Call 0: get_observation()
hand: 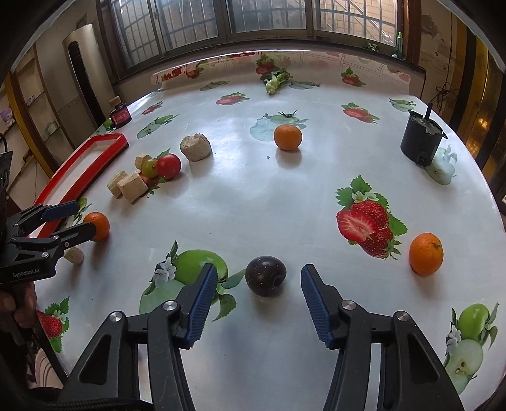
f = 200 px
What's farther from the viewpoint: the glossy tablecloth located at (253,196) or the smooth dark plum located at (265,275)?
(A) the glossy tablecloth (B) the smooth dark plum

(A) the glossy tablecloth

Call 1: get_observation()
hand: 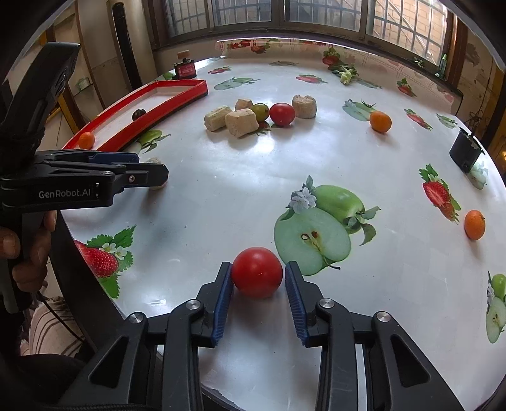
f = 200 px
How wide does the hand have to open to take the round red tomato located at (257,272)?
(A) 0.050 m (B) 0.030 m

(B) 0.030 m

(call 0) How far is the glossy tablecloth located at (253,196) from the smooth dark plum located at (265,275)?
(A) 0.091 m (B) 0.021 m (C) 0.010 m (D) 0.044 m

(A) 0.091 m

